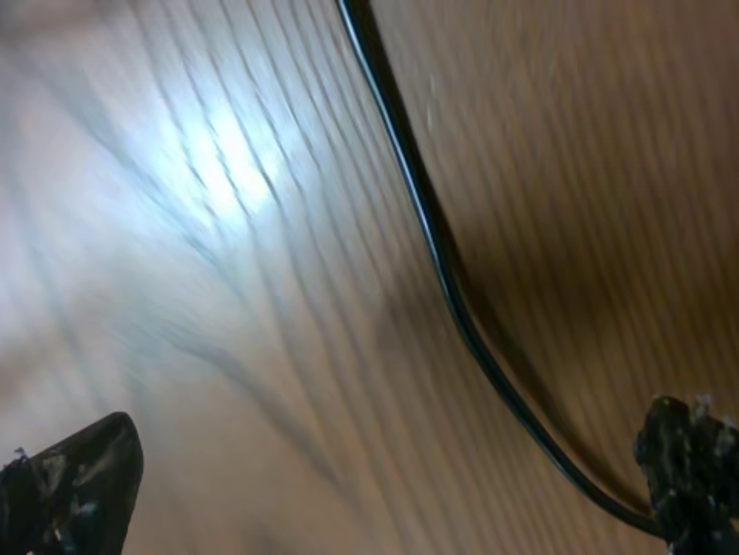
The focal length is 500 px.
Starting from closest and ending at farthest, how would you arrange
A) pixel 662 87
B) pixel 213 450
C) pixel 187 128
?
pixel 662 87 < pixel 187 128 < pixel 213 450

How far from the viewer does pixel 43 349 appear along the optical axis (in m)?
0.187

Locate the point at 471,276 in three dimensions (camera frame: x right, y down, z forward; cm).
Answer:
(3.0, 0.0, 14.5)

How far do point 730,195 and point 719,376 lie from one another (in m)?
0.052

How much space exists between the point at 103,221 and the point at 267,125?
0.066m

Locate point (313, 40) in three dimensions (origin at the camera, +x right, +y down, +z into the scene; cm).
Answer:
(-1.5, -6.3, 13.2)

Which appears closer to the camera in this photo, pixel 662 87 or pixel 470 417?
pixel 662 87

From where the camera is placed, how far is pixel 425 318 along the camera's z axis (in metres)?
0.152

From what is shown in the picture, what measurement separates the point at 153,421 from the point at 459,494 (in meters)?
0.116

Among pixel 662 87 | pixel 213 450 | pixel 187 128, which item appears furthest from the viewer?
pixel 213 450

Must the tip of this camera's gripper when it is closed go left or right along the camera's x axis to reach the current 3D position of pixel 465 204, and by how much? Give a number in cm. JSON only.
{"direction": "right", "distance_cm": 2.6}

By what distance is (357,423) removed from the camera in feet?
0.557

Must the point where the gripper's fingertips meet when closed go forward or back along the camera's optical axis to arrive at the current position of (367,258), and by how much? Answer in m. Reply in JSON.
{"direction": "forward", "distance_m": 0.054}

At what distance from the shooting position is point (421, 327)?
0.503 ft

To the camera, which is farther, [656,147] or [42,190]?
[42,190]

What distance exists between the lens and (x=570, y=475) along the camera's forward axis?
0.157 metres

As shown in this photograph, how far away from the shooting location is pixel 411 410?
0.537ft

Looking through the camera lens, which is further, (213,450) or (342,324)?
(213,450)

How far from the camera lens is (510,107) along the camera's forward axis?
127 mm

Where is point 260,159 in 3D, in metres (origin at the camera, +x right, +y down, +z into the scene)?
(-0.031, -0.034, 0.145)

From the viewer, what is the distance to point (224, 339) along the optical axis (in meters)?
0.169

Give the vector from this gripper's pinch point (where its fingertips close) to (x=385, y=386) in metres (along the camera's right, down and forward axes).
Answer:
(0.004, 0.001, 0.068)

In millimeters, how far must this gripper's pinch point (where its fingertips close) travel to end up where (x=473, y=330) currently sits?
64

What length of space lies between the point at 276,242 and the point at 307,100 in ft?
0.140

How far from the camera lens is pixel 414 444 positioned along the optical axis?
16.8cm

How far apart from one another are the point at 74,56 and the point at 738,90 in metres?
0.178

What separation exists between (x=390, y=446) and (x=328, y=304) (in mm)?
55
